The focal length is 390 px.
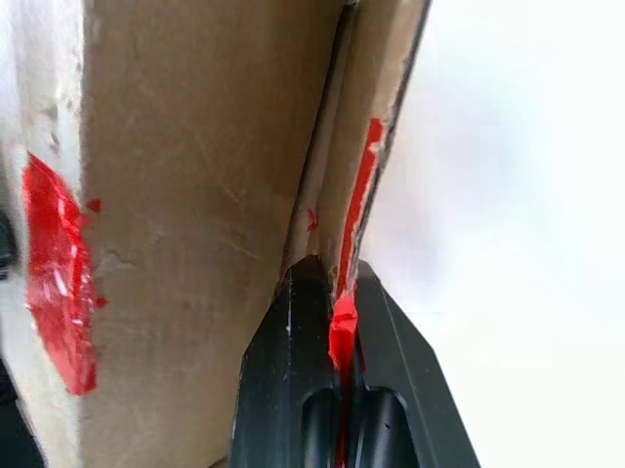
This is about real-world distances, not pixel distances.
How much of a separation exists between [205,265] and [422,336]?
47 millimetres

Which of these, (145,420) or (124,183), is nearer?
(124,183)

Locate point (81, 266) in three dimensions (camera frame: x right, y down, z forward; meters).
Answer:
(-0.038, 0.006, 0.064)

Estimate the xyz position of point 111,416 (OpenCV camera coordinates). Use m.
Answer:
(-0.043, 0.041, 0.086)

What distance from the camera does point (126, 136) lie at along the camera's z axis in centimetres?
6.2

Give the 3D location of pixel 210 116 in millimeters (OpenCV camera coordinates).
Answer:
(-17, -21, 70)

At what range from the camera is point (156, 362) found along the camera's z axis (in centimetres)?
8.6

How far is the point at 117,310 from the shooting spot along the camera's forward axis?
7.3 cm

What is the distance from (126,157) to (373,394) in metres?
0.06

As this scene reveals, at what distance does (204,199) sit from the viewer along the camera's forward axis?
77 millimetres

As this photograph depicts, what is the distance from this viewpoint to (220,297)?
9.3 centimetres

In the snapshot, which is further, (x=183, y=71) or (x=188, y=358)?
(x=188, y=358)

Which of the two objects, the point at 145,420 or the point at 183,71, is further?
the point at 145,420

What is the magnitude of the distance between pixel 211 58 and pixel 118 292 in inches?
1.78

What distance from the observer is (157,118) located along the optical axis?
0.213 ft

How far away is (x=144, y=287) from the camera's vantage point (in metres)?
0.07

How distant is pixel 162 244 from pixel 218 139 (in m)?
0.02

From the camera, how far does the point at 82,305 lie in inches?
2.67

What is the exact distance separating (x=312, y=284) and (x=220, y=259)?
0.02m

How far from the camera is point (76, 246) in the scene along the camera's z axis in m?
0.06
